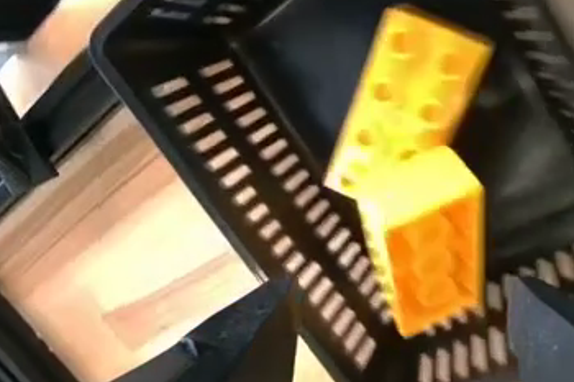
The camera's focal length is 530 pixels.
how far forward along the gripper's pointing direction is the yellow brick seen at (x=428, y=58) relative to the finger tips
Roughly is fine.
Roughly 7 cm.
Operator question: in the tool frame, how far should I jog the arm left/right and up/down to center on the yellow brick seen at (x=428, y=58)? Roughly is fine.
Right by 1 cm; up by 4 cm.
